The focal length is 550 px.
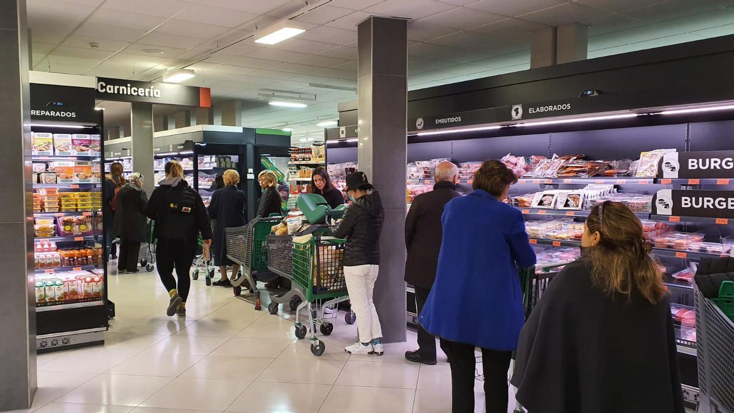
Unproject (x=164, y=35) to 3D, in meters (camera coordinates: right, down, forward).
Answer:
(-2.71, -2.30, 7.34)

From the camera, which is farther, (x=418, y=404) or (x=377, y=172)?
(x=377, y=172)

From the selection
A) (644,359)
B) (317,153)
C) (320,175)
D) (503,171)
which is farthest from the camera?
(317,153)

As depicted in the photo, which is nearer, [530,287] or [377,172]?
[530,287]

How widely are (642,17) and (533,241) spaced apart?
328 centimetres

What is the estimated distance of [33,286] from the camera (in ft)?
13.6

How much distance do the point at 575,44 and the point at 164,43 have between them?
5577 mm

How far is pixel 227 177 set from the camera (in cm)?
830

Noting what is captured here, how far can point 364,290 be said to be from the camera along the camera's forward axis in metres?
5.12

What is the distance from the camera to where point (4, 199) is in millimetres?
3877

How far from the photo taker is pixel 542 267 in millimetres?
3471

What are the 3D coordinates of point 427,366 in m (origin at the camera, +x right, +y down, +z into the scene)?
(0.55, 1.45, 4.96)

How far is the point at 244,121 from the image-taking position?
63.5ft

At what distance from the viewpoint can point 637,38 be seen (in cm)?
758

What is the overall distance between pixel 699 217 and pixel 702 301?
7.87ft

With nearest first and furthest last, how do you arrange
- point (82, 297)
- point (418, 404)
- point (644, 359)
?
point (644, 359)
point (418, 404)
point (82, 297)

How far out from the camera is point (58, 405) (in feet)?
13.2

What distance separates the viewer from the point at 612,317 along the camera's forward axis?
1905 millimetres

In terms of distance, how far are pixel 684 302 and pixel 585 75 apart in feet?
7.91

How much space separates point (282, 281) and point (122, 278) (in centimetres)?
294

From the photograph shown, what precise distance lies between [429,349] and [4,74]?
4011mm

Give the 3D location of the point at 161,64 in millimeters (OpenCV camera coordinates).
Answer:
(-3546, -2452, 9453)

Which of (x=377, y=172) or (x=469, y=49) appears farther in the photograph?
(x=469, y=49)
